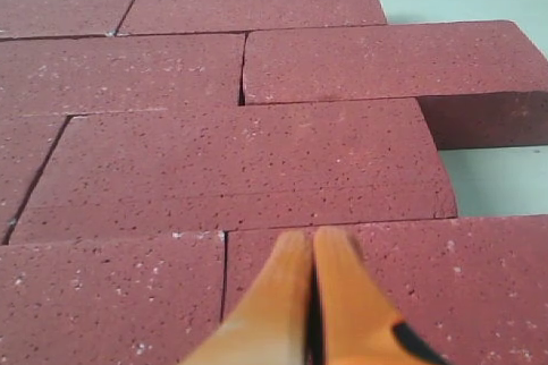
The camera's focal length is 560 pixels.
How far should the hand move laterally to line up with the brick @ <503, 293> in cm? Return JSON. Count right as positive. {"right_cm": 8.6}
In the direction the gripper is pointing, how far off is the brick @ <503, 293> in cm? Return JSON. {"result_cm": 11.1}
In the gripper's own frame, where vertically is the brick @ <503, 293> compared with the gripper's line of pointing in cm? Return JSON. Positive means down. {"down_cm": 9.1}
